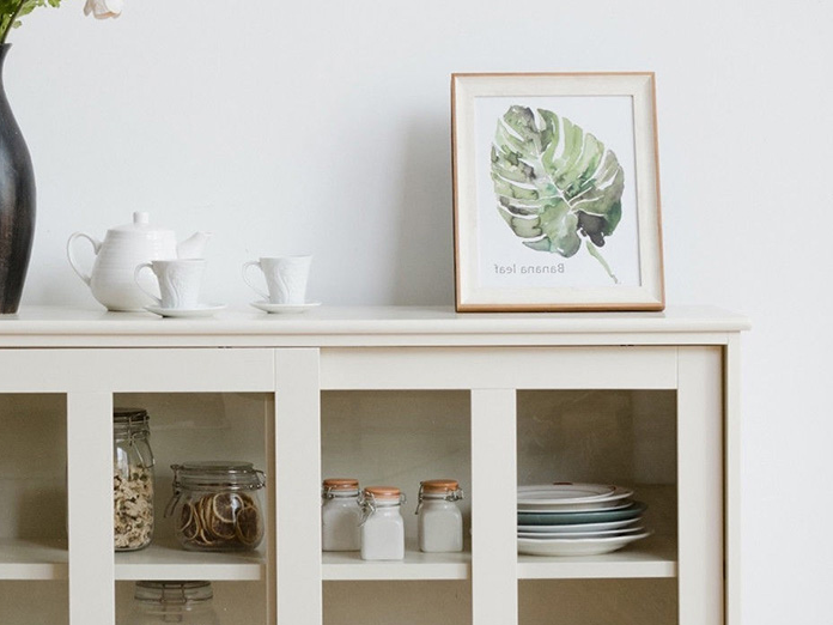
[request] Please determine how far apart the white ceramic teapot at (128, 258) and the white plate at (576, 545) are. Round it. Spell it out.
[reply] Seventy-six centimetres.
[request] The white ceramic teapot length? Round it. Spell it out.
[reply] Nineteen centimetres.
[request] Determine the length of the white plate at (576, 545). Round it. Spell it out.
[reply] Nineteen centimetres.
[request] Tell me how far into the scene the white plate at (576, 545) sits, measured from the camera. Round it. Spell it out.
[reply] Two hundred sixty-four centimetres.
